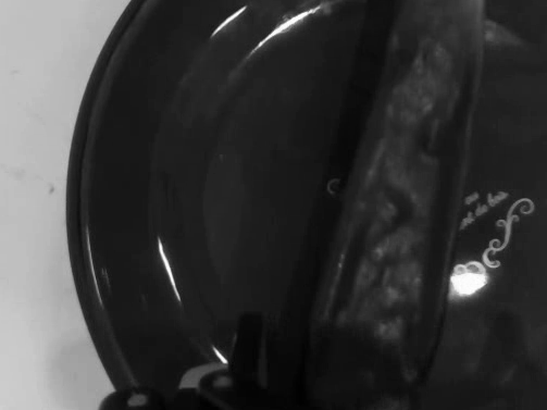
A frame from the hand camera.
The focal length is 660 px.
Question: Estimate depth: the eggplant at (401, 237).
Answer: 189 millimetres

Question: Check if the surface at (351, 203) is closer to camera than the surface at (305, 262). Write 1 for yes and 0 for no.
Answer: 1

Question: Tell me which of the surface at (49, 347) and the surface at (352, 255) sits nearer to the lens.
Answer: The surface at (352, 255)

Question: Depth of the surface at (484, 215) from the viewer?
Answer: 226 millimetres

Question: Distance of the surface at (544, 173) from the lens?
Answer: 227 millimetres

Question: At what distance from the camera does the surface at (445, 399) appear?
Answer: 215 millimetres

